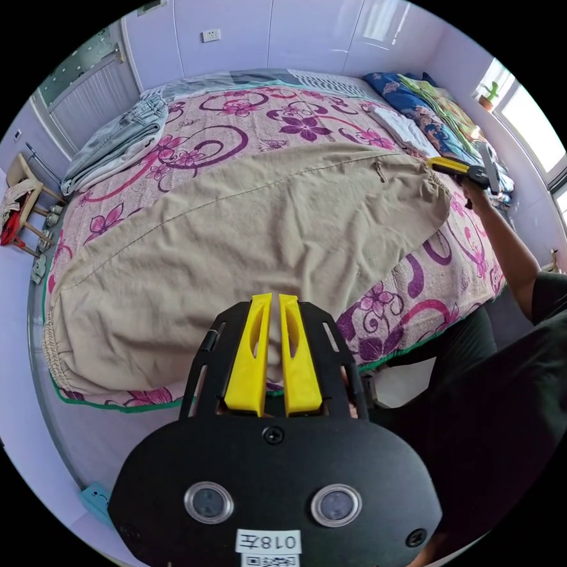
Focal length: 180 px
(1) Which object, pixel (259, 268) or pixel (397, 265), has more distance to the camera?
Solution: pixel (397, 265)
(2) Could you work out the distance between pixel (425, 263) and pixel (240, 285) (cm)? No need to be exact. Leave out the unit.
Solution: 42
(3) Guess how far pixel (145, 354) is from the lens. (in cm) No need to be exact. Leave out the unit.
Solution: 22
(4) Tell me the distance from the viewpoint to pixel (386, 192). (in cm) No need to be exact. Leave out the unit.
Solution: 39
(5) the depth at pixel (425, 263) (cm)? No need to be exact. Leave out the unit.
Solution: 36
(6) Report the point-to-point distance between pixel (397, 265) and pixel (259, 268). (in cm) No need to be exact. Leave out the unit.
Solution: 29
